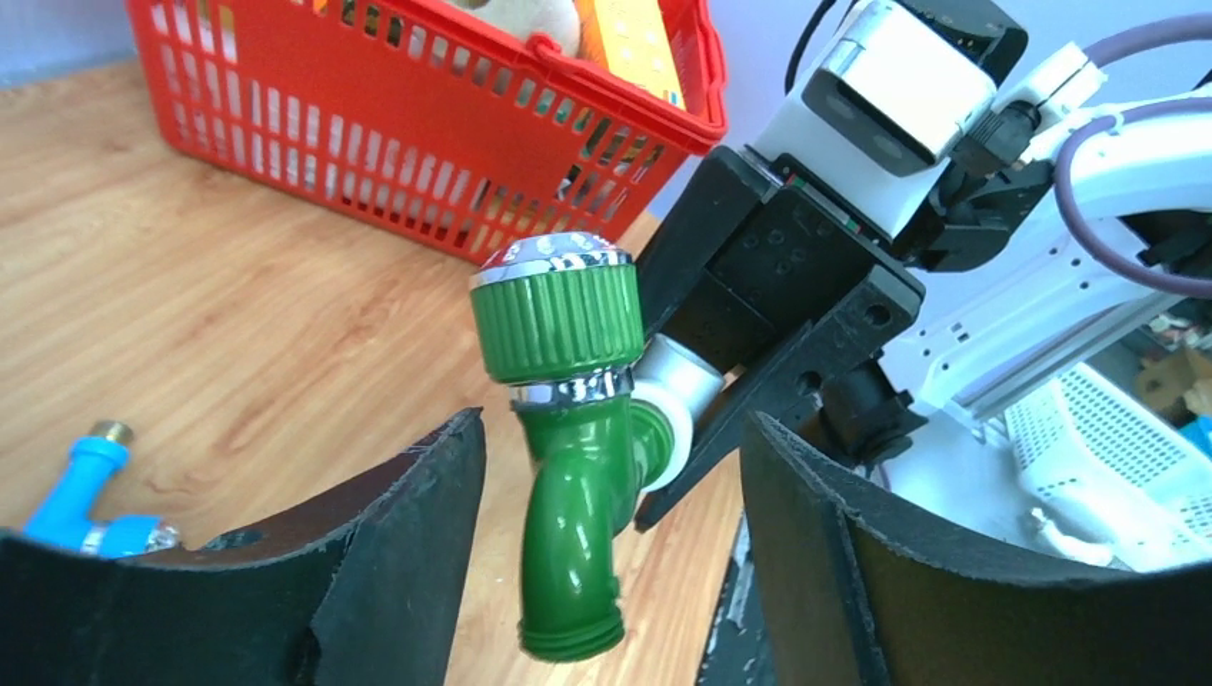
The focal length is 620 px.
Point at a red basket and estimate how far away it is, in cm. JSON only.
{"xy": [469, 139], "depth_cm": 48.6}
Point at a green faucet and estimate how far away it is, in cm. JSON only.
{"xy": [608, 410], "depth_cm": 13.4}
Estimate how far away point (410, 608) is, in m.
0.094
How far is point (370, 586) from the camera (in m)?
0.079
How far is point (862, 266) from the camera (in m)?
0.206
